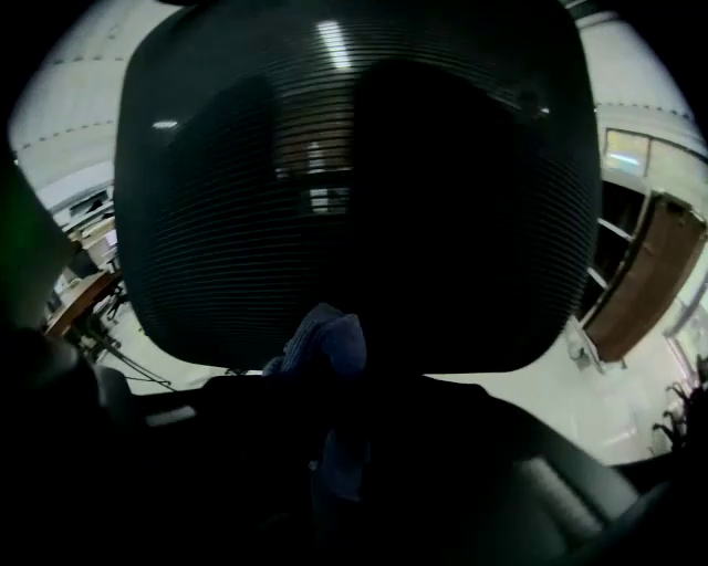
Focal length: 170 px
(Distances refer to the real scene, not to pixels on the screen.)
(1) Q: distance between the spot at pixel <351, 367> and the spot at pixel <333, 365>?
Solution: 0.4 in
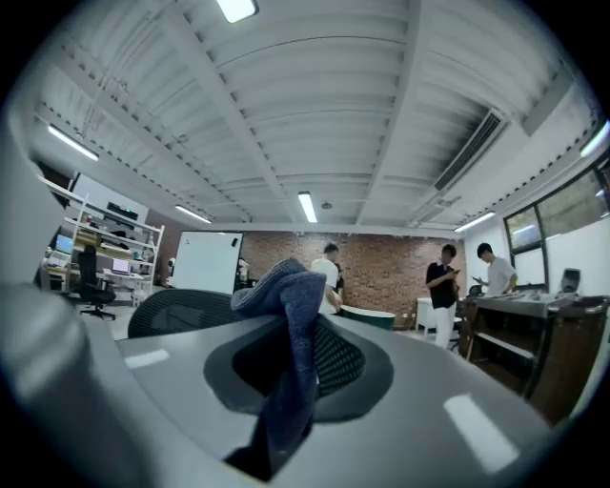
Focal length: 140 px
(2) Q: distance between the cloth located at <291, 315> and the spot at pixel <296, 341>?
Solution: 0.8 in
